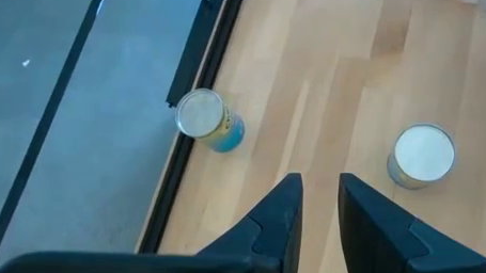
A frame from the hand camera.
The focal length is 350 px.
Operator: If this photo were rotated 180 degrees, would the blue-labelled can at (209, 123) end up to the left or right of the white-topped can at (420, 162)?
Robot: right
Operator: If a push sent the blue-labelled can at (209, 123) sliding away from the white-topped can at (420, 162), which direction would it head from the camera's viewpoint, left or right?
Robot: left
